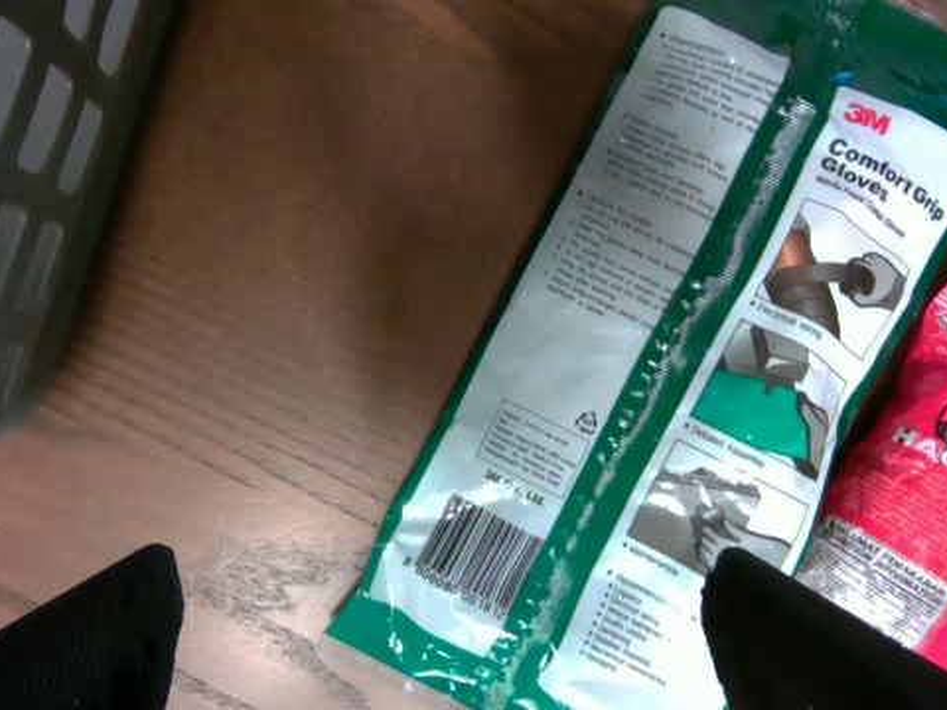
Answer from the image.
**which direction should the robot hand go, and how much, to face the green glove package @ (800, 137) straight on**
Right by 12.8 cm; up by 4.5 cm

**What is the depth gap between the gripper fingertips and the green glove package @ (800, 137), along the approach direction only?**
Approx. 16.3 cm

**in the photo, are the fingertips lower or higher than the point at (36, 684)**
Higher

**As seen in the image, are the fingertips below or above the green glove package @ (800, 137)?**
Below

